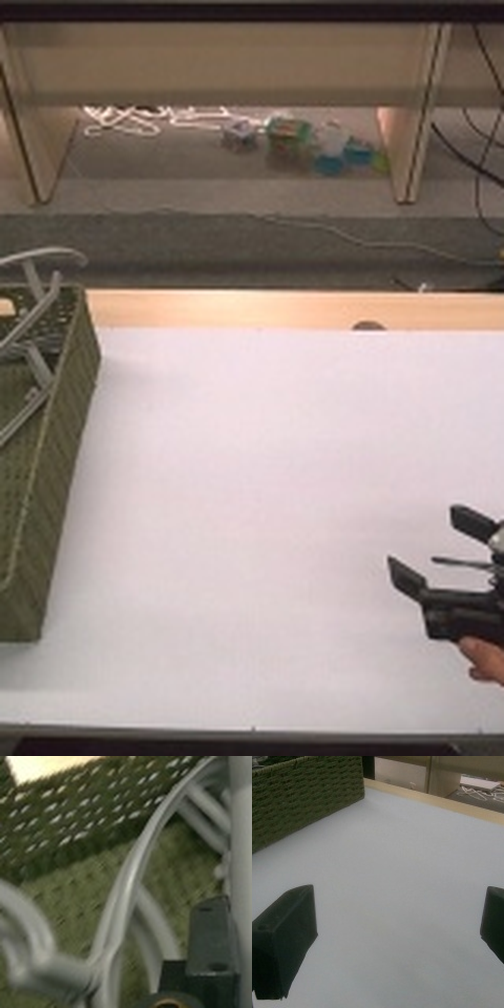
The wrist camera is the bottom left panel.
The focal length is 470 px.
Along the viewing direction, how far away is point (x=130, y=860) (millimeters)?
Looks like 258 millimeters.
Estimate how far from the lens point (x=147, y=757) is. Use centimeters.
Estimated at 33.1 centimeters.
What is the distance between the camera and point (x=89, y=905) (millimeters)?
Maybe 327 millimeters.
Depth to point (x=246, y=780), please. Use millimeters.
It's about 116 millimeters away.
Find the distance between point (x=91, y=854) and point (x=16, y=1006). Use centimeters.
About 12.1 centimeters.
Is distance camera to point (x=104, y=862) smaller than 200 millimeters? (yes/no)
no
